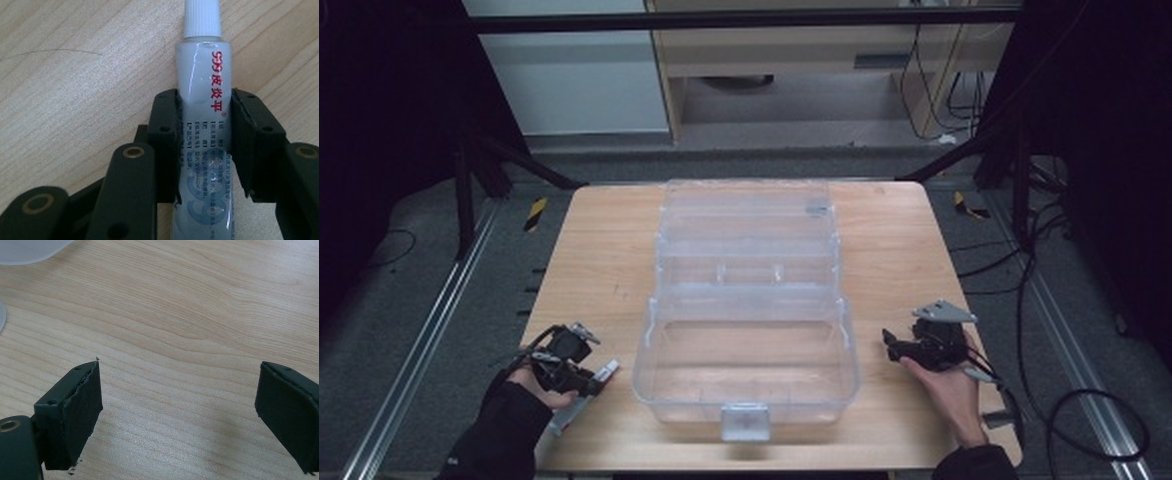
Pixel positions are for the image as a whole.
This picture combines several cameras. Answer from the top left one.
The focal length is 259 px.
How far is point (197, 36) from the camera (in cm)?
8.5
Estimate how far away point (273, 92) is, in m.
0.11
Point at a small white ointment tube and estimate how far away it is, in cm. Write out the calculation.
Location: (205, 115)
Endpoints: (181, 117), (230, 117)
Size in the image = 230 - 181 = 49 px
Physical size ~ 1.7 cm
Distance from the camera = focal length * physical size / size in the image = 259 * 1.7 / 49 = 9.0 cm
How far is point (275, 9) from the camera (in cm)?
11.2
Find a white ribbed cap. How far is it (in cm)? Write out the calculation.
Location: (201, 14)
Endpoints: (185, 16), (219, 16)
Size in the image = 219 - 185 = 34 px
Physical size ~ 1.2 cm
Distance from the camera = focal length * physical size / size in the image = 259 * 1.2 / 34 = 9.1 cm
